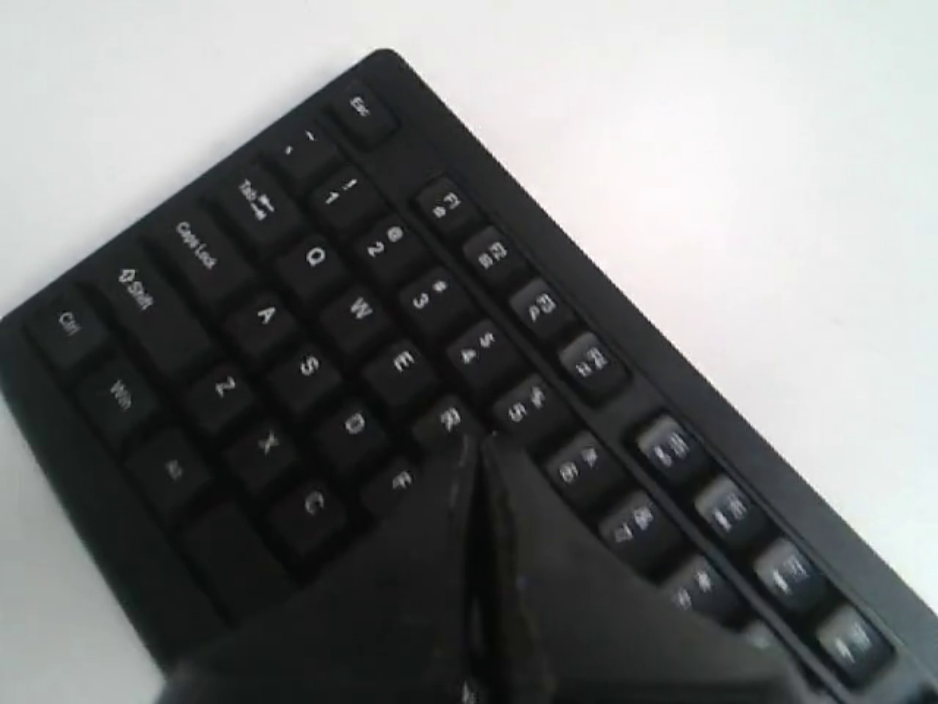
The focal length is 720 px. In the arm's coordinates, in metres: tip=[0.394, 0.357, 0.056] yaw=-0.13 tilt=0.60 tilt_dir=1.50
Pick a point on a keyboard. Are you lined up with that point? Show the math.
Keyboard: at (232, 389)
Spot straight below the gripper: (477, 516)
Error right in the image ≈ -0.060 m
Error up in the image ≈ 0.029 m
Image right, in the arm's axes = (cos(yaw), sin(yaw)) = (cos(-0.13), sin(-0.13)) = (0.992, -0.130)
Image up, in the arm's axes = (-sin(yaw), cos(yaw)) = (0.130, 0.992)
Move = error right × image right + error up × image up = -0.060 × (0.992, -0.130) + 0.029 × (0.130, 0.992) = (-0.056, 0.037) m
Goal = tip + move = (0.394, 0.357) + (-0.056, 0.037) = (0.338, 0.394) m
Distance to move = √((-0.056)² + 0.037²) = 0.067 m
Lined up (within 0.02 m)? 0.067 ≥ 0.02, so no
